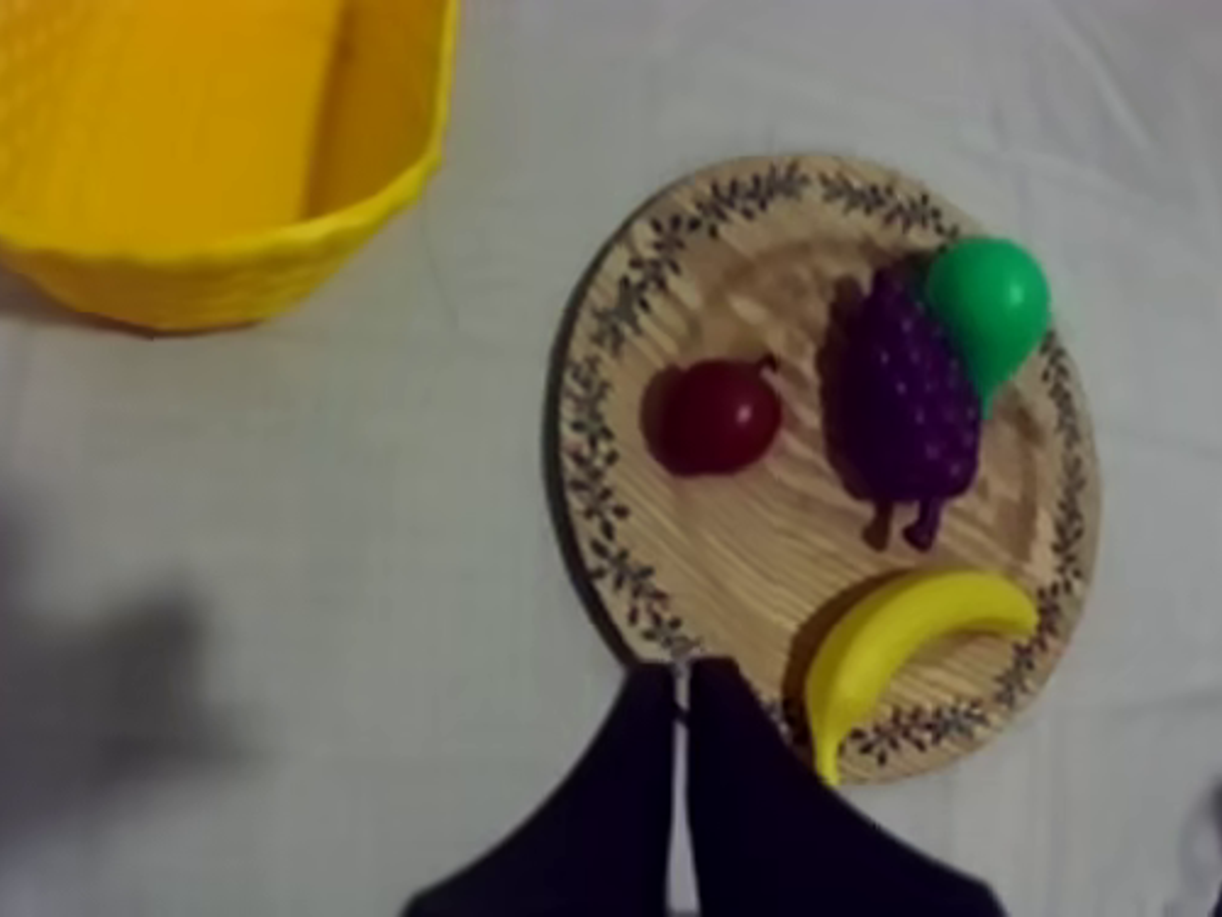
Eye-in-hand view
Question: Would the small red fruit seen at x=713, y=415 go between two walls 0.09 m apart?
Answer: Yes.

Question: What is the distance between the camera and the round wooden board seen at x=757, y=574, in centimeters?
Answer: Approx. 43.6 cm.

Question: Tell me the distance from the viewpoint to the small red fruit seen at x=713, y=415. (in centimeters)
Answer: Approx. 39.6 cm.

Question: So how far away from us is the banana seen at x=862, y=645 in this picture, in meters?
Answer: Approx. 0.409 m.

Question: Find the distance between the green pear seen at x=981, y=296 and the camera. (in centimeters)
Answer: Approx. 44.4 cm.

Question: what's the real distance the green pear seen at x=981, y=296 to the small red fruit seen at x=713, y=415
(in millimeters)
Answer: Approx. 158 mm.

